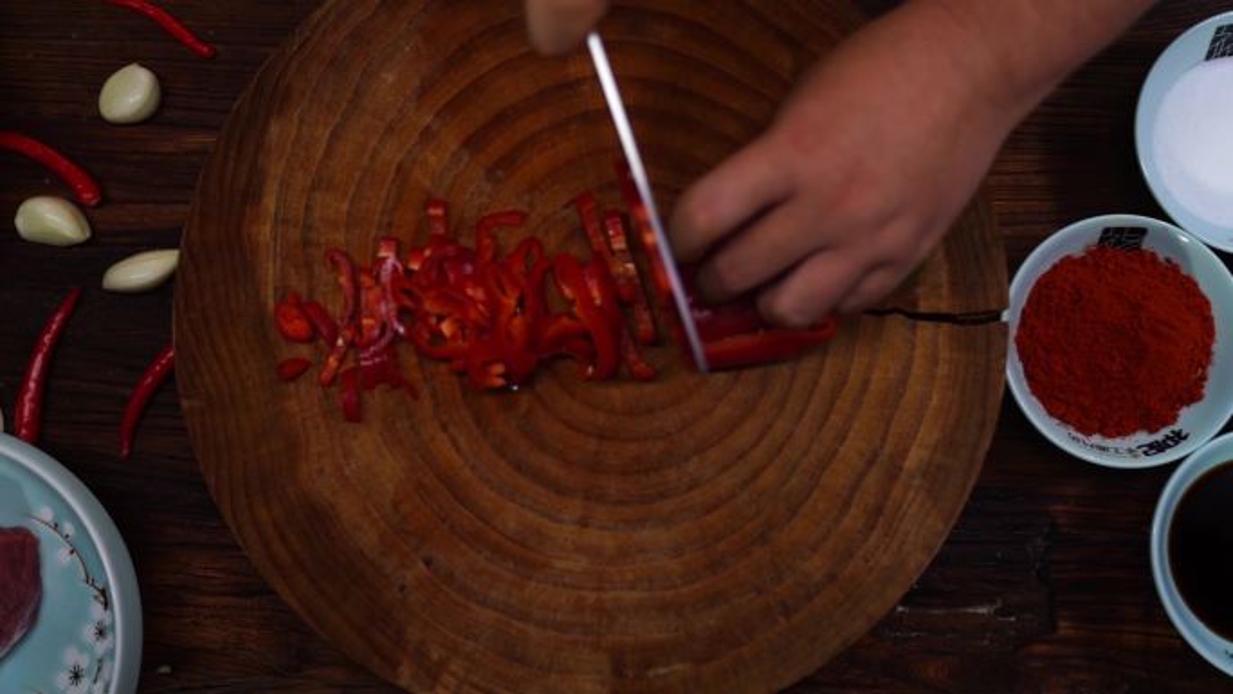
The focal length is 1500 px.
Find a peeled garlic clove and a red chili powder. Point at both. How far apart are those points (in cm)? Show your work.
Peeled garlic clove: pixel (141, 271), depth ≈ 67.2 cm
Red chili powder: pixel (1116, 341), depth ≈ 64.2 cm
Gap in the image plane ≈ 42.8 cm
Depth gap = 67.2 − 64.2 = 3.0 cm
Total distance = √(gap in the image plane² + depth gap²) = √(42.8² + 3.0²) = 42.9 cm
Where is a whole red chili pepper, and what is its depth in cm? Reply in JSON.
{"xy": [40, 370], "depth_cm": 67.6}
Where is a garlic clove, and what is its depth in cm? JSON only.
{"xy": [51, 222], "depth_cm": 67.6}
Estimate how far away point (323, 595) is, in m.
0.598
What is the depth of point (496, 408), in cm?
61.1
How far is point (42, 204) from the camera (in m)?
0.676
